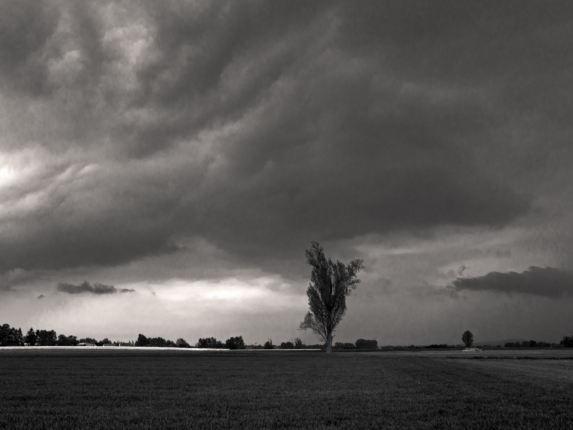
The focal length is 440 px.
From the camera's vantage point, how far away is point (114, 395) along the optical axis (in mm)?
16016

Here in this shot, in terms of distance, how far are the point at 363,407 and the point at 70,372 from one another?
21222 mm

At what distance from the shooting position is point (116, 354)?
6209 centimetres

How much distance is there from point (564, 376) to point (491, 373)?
388 centimetres

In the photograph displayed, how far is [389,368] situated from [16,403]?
2619 cm

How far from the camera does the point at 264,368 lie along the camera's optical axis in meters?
33.6

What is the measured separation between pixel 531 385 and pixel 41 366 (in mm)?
33711

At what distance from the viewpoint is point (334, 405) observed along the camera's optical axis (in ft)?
46.0

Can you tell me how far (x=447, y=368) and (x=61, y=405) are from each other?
27.5 meters

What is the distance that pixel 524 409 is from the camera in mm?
13023

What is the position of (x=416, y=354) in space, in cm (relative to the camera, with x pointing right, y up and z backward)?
(2069, -2227, -6994)

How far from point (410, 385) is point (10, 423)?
634 inches

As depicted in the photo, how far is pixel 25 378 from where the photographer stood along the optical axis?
74.8ft

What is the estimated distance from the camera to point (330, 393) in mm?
17031

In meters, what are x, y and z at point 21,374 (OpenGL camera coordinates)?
(-15.66, -9.39, -25.94)

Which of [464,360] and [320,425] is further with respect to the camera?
[464,360]

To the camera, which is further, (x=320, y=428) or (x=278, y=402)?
(x=278, y=402)

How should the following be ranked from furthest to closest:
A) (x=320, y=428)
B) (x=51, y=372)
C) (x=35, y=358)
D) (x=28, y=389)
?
(x=35, y=358) → (x=51, y=372) → (x=28, y=389) → (x=320, y=428)

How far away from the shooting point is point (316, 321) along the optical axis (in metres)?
78.4

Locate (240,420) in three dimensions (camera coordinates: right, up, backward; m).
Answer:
(-1.17, -5.28, -11.31)

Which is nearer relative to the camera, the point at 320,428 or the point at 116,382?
the point at 320,428

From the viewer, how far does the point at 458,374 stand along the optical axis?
26.7 metres

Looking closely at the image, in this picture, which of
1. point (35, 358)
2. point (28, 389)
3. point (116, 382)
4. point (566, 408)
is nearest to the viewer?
point (566, 408)
